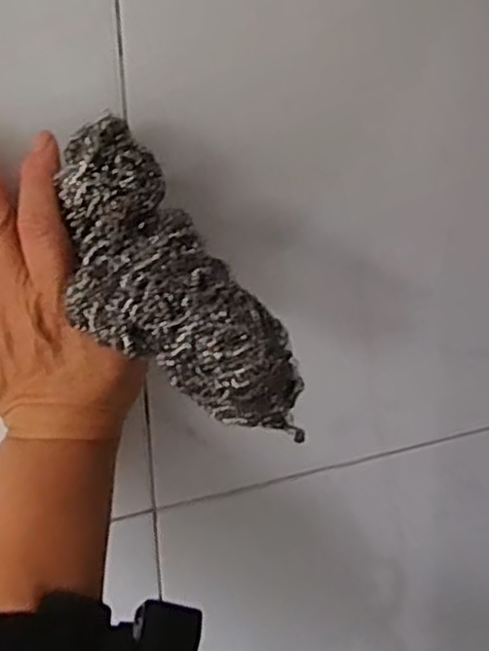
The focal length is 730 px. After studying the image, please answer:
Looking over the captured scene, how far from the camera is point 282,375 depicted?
29.5cm

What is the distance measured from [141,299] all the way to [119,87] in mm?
118

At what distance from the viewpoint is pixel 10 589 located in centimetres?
29.7

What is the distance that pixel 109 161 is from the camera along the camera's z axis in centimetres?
30.1

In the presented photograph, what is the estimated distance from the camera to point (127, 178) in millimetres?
303

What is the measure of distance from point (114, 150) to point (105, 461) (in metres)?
0.14

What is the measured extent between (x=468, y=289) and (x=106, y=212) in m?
0.28

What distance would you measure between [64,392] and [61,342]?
0.02 metres

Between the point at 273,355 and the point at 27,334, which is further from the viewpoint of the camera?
the point at 27,334

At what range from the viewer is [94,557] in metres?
0.33

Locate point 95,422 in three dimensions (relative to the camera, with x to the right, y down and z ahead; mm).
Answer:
(-69, 45, 337)

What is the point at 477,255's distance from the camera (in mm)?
486

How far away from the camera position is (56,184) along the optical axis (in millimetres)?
304

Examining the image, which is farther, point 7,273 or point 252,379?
point 7,273

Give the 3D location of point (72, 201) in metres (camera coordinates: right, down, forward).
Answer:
(-0.074, -0.053, 0.305)

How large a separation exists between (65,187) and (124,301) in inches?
2.31

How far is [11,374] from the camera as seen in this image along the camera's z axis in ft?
1.11

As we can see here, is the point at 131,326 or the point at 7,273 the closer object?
the point at 131,326

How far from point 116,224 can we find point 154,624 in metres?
0.18

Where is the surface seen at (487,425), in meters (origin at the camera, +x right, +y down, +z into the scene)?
(0.168, 0.069, 0.519)

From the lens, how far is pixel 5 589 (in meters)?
0.30
